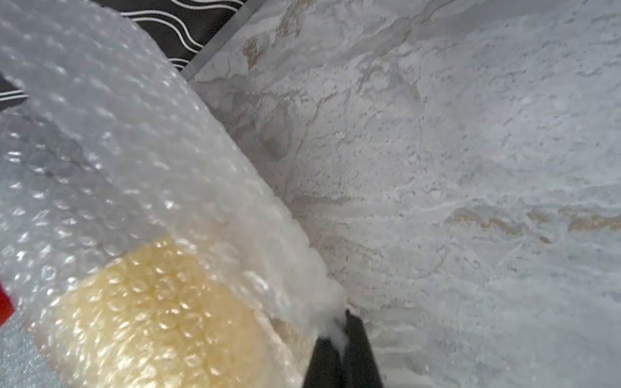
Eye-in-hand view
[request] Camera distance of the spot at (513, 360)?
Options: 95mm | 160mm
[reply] 160mm
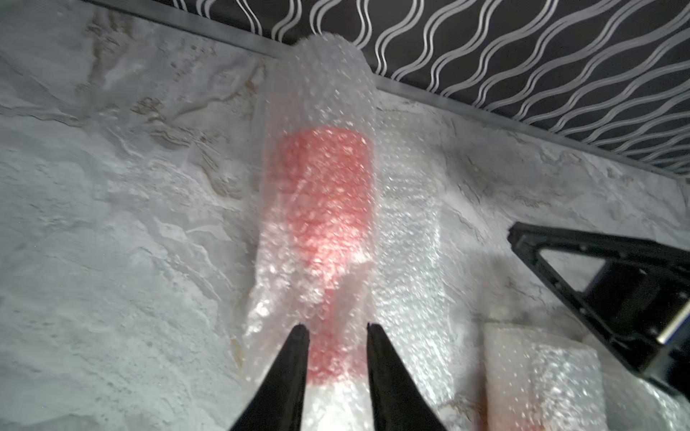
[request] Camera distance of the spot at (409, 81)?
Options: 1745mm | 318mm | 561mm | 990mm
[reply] 318mm
